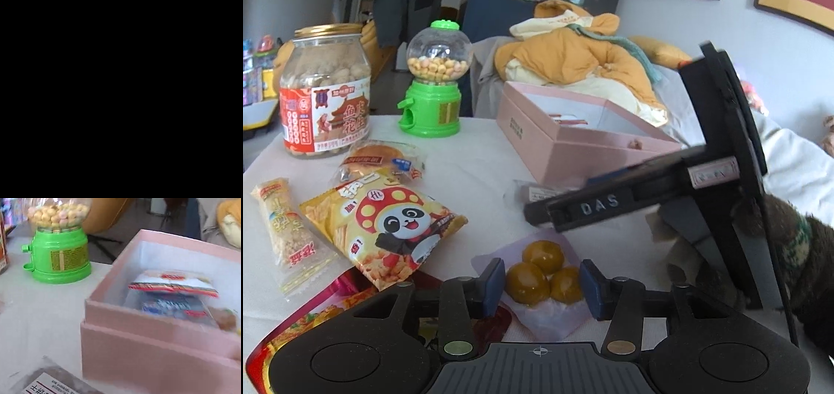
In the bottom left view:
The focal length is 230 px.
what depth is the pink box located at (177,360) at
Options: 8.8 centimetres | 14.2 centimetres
14.2 centimetres
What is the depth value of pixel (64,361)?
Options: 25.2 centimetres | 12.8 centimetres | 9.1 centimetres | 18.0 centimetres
18.0 centimetres
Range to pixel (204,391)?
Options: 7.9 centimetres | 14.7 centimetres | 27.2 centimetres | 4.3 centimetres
14.7 centimetres
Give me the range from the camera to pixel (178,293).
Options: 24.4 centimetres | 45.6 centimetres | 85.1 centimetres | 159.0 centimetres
24.4 centimetres
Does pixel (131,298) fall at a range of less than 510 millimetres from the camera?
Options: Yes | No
Yes
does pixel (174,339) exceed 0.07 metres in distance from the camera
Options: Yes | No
Yes
